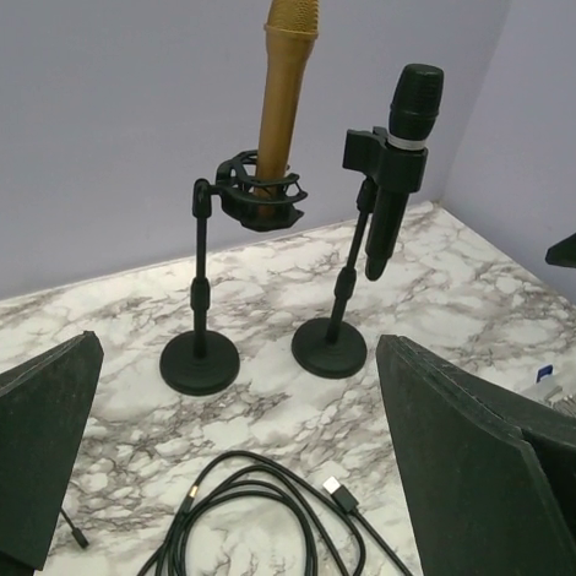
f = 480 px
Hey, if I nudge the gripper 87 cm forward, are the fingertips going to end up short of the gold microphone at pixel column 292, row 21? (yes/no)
no
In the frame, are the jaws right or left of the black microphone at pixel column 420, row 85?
left
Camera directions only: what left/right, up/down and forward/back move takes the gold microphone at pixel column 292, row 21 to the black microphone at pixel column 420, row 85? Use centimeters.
11.5 cm right, 5.0 cm down, 1.3 cm forward
